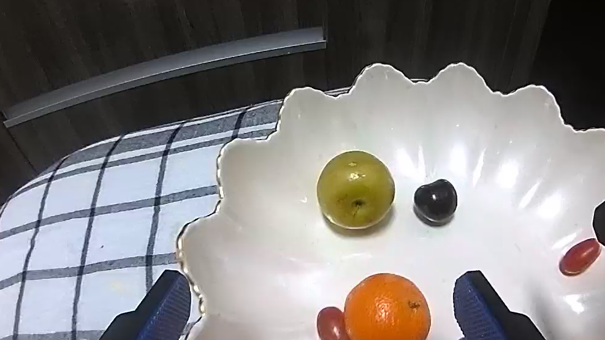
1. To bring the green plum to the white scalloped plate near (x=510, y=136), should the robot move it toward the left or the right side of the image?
Right.
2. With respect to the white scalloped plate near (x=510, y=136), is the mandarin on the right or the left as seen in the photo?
Left.
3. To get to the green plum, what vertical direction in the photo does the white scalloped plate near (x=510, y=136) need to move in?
Down.
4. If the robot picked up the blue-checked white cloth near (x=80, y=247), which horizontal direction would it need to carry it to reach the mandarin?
Right.
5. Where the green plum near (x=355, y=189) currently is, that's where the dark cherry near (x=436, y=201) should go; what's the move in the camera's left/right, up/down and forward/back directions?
0.054 metres left, then 0.009 metres up, then 0.014 metres back.
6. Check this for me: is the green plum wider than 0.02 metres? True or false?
True.
